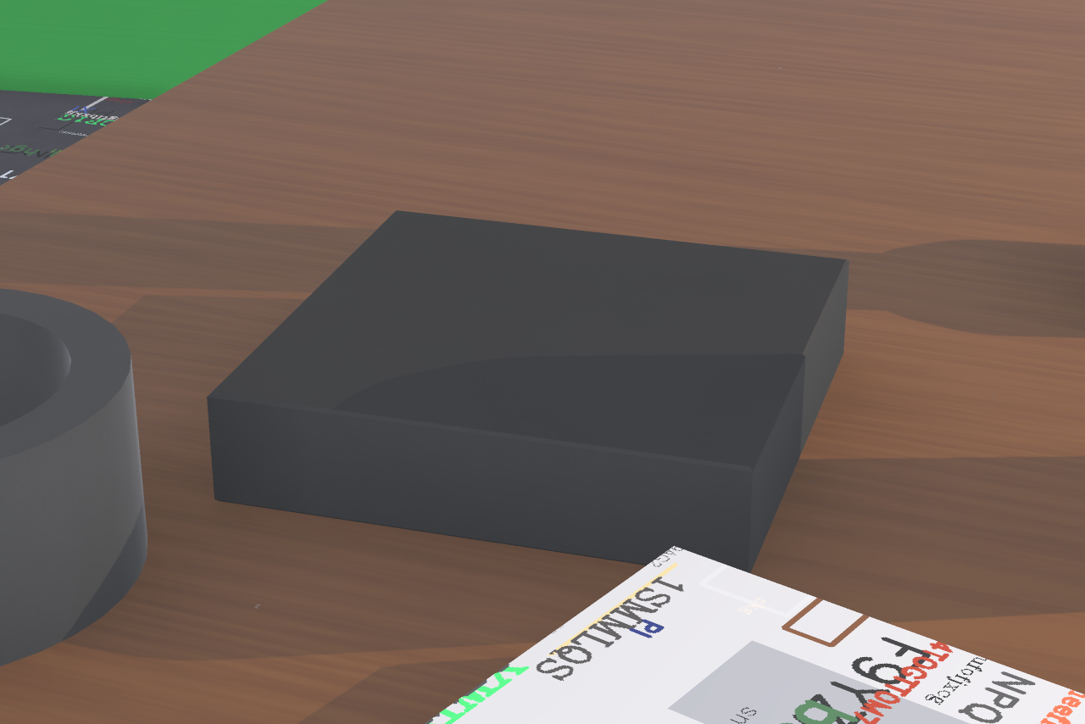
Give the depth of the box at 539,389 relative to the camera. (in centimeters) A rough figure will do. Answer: About 52 centimetres.
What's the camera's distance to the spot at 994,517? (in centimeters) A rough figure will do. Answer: About 52 centimetres.
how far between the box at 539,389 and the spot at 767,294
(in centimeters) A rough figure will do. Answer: About 8 centimetres.
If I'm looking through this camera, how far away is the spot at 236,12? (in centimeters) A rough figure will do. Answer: About 333 centimetres.
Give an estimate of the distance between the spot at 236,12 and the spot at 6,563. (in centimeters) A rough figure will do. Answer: About 295 centimetres.
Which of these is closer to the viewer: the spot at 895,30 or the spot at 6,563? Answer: The spot at 6,563.
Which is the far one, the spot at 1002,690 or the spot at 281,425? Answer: The spot at 281,425.
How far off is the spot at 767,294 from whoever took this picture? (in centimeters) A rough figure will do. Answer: About 57 centimetres.
